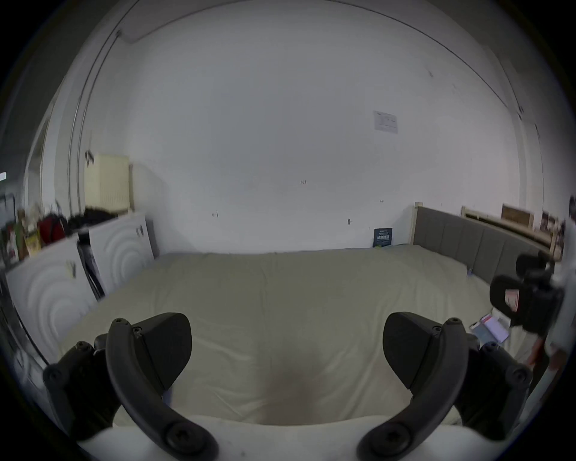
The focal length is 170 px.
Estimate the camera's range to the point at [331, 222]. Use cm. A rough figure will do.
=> 120 cm
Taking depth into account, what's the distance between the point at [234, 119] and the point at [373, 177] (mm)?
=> 1106 mm
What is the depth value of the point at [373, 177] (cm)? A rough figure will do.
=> 112 cm
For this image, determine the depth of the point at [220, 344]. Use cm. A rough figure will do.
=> 44 cm
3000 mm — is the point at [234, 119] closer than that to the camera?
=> Yes
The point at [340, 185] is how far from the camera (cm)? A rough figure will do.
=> 114 cm
